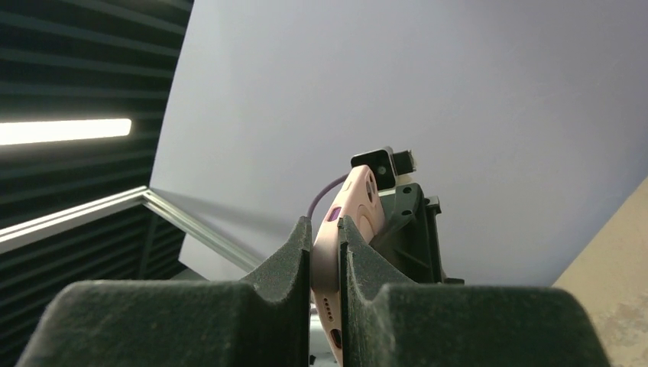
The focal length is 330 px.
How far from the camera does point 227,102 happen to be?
0.758 metres

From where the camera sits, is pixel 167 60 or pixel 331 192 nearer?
pixel 331 192

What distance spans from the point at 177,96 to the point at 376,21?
50.5 cm

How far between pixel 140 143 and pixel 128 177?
0.314 meters

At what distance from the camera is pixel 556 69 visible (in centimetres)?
53.0

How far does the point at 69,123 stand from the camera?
7.091ft

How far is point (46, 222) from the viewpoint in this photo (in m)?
0.733

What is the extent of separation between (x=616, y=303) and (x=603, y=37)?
1.281ft

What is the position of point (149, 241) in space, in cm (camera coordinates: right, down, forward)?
(-185.0, 54.1, 337.3)

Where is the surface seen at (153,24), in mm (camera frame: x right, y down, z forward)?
(-1240, -1154, 2299)

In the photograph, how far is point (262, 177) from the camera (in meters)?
0.777

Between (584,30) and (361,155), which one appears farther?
(584,30)

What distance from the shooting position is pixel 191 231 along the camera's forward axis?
2.853ft

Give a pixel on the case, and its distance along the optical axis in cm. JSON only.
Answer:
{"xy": [355, 206], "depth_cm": 20.6}

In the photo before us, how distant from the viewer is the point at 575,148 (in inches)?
21.54

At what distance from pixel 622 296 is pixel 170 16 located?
285.6 cm

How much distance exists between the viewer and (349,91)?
25.77 inches

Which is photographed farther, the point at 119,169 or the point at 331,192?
the point at 119,169
